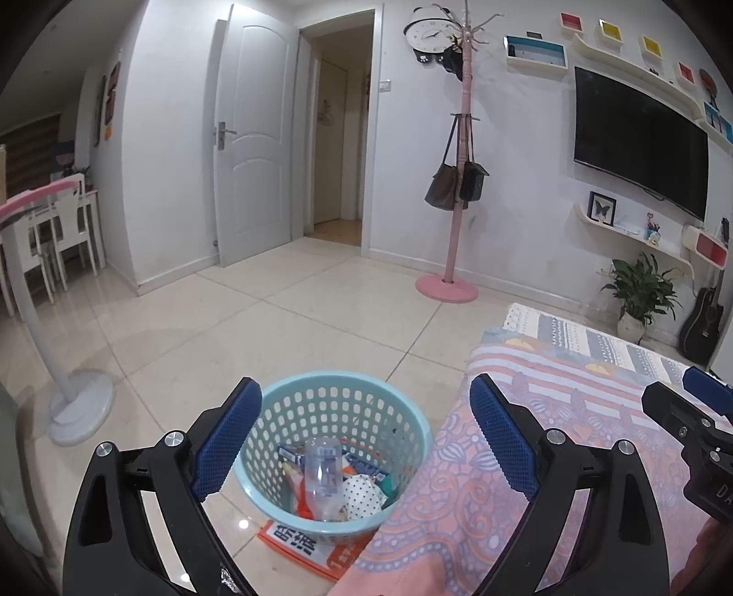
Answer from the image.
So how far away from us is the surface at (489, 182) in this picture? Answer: Roughly 1.47 meters from the viewpoint.
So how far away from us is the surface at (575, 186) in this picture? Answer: Roughly 1.20 meters from the viewpoint.
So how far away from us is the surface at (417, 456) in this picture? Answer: Roughly 0.35 meters from the viewpoint.
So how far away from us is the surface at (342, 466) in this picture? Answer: Roughly 0.41 meters from the viewpoint.
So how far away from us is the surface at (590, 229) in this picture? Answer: Roughly 1.24 meters from the viewpoint.
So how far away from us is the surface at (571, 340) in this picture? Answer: Roughly 0.45 meters from the viewpoint.
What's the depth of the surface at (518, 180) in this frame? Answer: That's 1.38 meters.
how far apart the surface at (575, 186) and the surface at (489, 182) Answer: Best guess: 0.55 meters.
